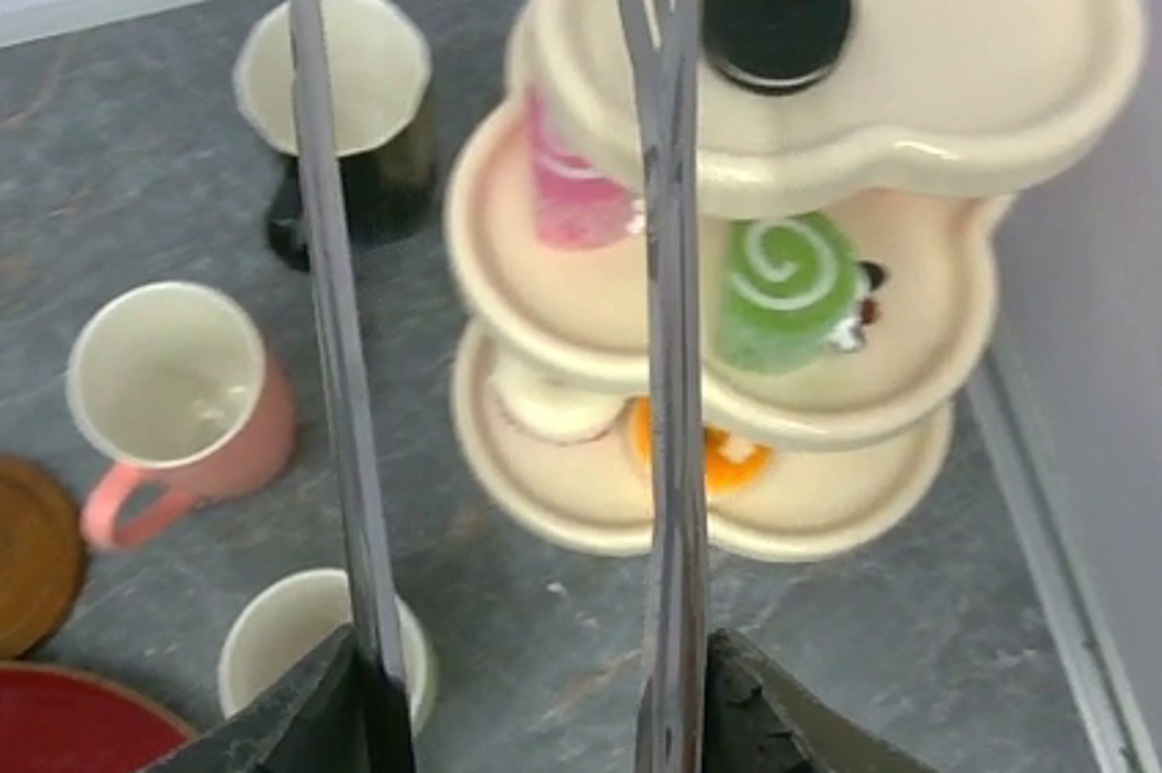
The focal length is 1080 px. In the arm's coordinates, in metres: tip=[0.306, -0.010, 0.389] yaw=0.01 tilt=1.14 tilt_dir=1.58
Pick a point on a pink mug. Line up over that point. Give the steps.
Pink mug: pixel (587, 209)
Where the gripper would land: (551, 755)
Error right in the picture ~ 0.018 m
Error up in the picture ~ 0.193 m
Picture right, in the arm's axes = (cos(yaw), sin(yaw)) = (cos(0.01), sin(0.01)) = (1.000, 0.010)
Picture up, in the arm's axes = (-sin(yaw), cos(yaw)) = (-0.010, 1.000)
Move = error right * picture right + error up * picture up = 0.018 * (1.000, 0.010) + 0.193 * (-0.010, 1.000) = (0.016, 0.193) m
Target = tip + move = (0.306, -0.010) + (0.016, 0.193) = (0.322, 0.183) m
Length of the move = sqrt(0.016**2 + 0.193**2) = 0.194 m
Lined up before moving (within 0.02 m)? 0.194 >= 0.02, so no
